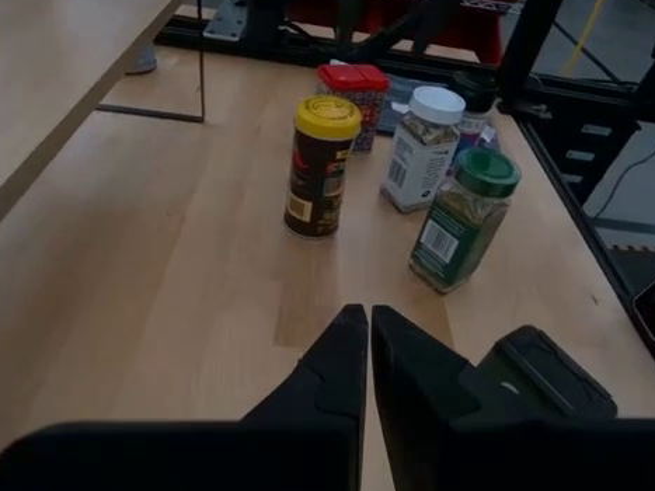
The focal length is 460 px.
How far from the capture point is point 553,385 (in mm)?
216

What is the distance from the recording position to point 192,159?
445mm

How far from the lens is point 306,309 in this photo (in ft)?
1.086

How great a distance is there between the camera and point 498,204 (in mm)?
307

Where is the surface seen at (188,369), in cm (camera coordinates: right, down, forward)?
(-8.7, 7.7, 28.2)

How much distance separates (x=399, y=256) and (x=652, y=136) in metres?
2.953

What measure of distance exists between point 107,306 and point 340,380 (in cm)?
28.3

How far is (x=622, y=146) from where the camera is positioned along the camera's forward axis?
0.706 m

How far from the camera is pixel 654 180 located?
88.65 inches

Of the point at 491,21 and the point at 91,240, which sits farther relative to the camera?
the point at 491,21

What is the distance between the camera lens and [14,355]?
272 mm

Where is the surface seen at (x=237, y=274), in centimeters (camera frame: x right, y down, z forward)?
(-6.8, 2.2, 34.5)

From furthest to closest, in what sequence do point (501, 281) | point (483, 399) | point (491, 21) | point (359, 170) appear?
point (491, 21) → point (359, 170) → point (501, 281) → point (483, 399)

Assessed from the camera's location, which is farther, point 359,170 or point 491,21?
point 491,21

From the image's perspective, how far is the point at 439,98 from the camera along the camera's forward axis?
1.233 ft

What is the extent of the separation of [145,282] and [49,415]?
105 mm

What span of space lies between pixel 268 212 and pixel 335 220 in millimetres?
62
